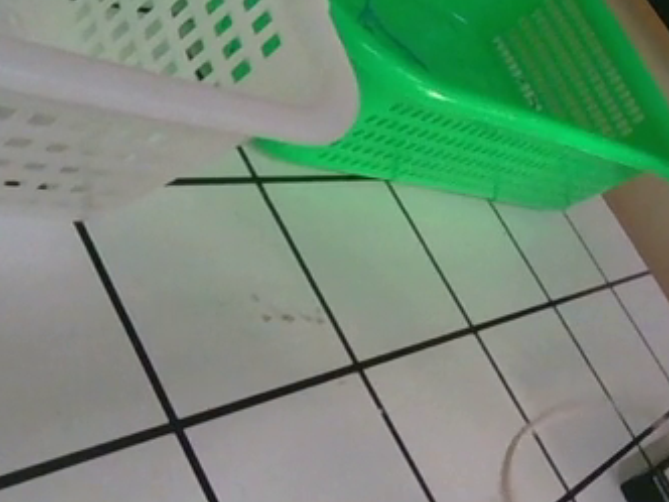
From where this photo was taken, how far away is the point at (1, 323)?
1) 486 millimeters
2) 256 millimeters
2
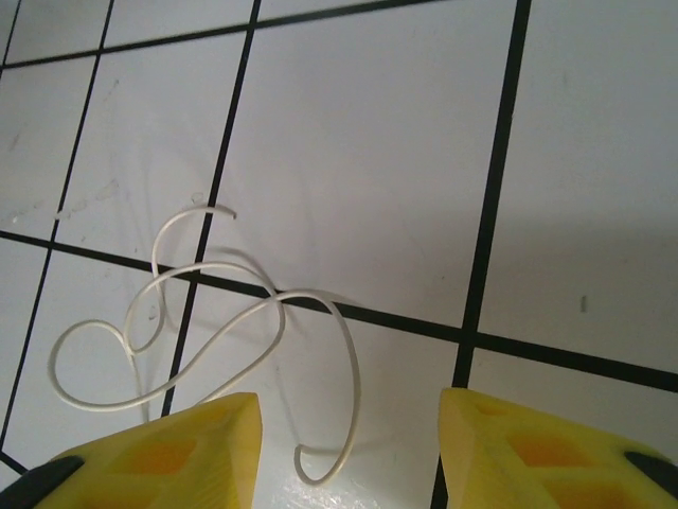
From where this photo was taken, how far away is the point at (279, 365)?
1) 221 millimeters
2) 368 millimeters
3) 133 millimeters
3
